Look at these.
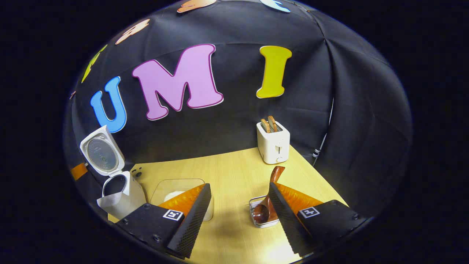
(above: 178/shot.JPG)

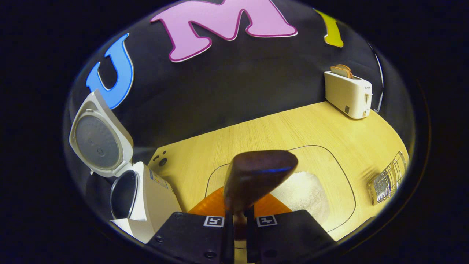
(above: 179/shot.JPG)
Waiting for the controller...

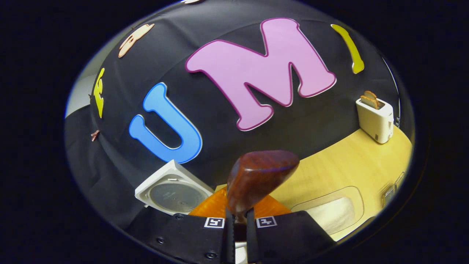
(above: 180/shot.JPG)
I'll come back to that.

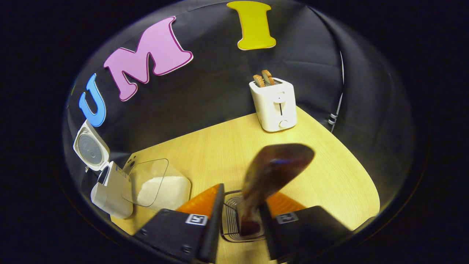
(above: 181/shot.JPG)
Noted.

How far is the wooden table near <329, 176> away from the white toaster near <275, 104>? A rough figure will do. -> 26cm
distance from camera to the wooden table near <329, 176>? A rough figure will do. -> 19cm
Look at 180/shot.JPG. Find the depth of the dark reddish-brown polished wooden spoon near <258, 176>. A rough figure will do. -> 5cm
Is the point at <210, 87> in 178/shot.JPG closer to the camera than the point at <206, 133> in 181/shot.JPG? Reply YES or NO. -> YES
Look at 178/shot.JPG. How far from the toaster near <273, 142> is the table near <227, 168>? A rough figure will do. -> 26cm
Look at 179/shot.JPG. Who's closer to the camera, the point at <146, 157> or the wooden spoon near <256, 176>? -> The wooden spoon near <256, 176>
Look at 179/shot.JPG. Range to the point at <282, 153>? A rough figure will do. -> 6cm
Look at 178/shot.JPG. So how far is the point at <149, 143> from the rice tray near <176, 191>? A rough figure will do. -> 33cm
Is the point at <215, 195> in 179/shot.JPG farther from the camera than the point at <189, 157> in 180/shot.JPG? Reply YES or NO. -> NO
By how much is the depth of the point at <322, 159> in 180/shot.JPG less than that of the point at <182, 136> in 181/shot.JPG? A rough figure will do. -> 14cm
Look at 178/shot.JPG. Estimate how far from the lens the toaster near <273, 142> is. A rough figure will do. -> 48cm
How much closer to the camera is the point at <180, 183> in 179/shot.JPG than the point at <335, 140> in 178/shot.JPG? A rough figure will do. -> 17cm
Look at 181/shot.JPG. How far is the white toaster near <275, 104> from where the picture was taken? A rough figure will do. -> 32cm
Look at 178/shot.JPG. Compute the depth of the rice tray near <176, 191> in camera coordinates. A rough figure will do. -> 40cm
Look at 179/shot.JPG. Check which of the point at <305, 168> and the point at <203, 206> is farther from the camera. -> The point at <305, 168>
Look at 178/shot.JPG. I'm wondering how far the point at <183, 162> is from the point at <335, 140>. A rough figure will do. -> 90cm
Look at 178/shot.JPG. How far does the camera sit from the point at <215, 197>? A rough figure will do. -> 40cm
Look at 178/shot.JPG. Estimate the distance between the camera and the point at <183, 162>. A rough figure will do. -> 64cm
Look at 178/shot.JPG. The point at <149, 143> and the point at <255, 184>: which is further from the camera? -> The point at <149, 143>
